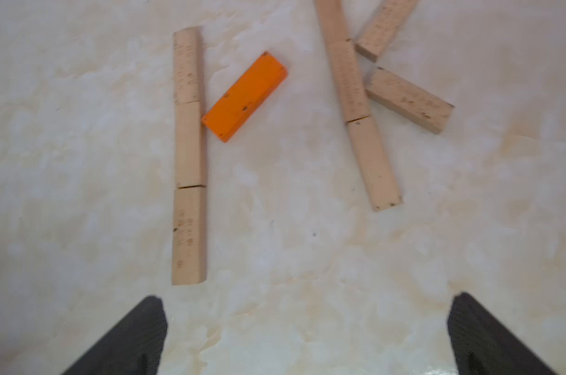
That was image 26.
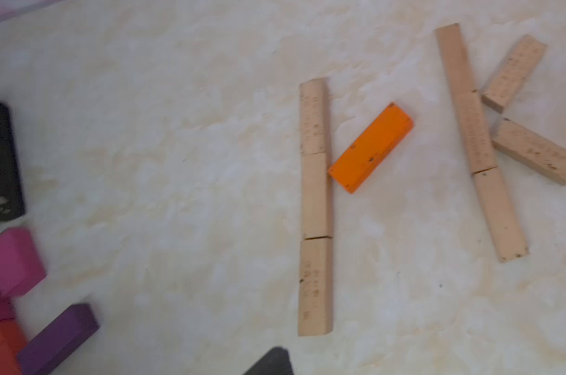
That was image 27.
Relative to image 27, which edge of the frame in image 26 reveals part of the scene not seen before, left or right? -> Right.
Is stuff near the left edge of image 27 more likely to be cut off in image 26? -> Yes.
